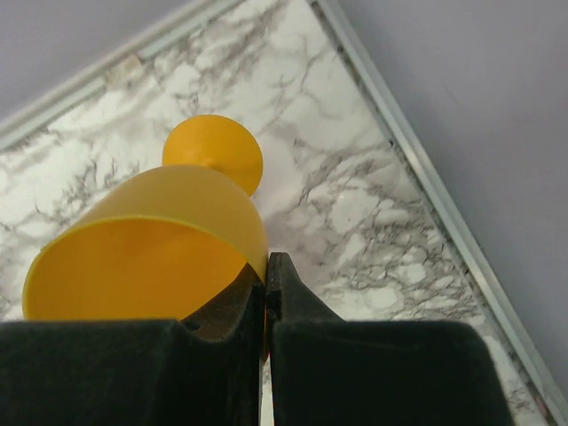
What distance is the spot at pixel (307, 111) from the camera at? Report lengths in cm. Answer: Roughly 39.3 cm from the viewpoint.
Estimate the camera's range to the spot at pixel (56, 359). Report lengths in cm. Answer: Estimated at 3.2 cm.
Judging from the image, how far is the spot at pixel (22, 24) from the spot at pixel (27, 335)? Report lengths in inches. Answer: approx 17.1 in
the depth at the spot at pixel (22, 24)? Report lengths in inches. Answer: Looks like 13.4 in.
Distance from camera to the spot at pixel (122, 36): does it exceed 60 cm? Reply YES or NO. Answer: NO
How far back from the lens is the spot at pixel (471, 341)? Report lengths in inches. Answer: I'd say 1.3 in.
